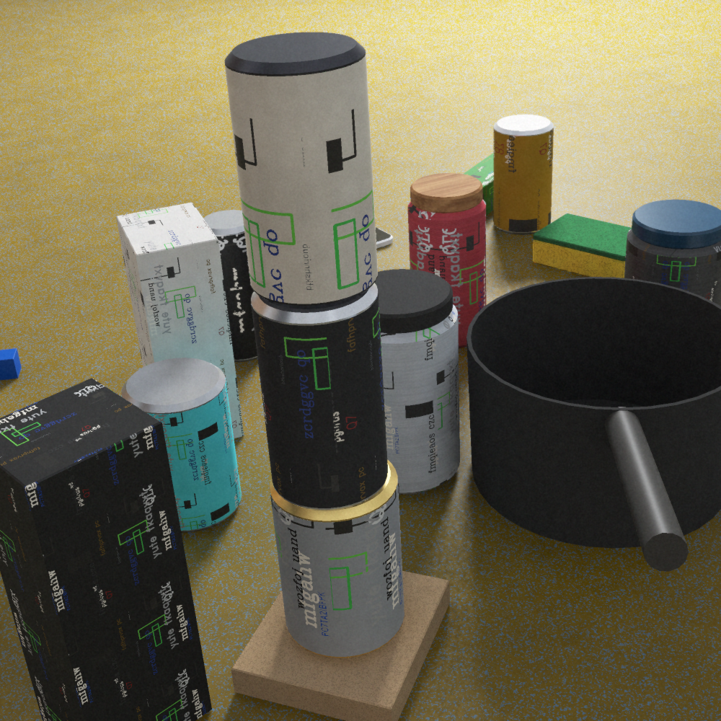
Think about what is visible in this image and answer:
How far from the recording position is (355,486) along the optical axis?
588 mm

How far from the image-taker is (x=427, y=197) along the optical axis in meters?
0.945

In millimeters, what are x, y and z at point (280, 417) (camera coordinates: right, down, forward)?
(-42, 30, 571)

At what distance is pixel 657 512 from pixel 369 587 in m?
0.169

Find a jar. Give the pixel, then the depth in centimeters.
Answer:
(450, 239), 95.5 centimeters

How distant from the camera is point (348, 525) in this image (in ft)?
1.961

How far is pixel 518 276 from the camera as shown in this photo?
114.4 cm

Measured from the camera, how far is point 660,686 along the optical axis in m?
0.643

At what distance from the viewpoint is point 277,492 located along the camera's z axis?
1.988 ft

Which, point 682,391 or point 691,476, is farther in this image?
point 682,391

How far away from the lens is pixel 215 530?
2.618 ft

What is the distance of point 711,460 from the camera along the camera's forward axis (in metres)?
0.741

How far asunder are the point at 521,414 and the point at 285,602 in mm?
204

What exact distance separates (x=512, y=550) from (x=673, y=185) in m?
0.738

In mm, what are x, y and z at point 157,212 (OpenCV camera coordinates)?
(-163, -119, 873)

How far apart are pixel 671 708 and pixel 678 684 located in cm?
2.0

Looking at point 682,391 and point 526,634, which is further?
point 682,391
